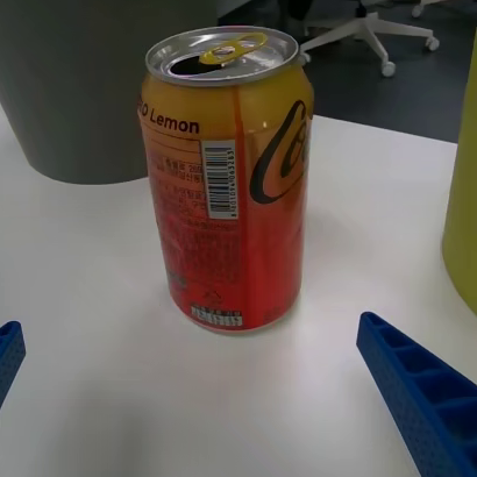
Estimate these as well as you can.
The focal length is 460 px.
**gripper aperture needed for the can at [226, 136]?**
Around 6.0 cm

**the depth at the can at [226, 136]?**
Around 14.7 cm

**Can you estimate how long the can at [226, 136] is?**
Around 12.9 cm

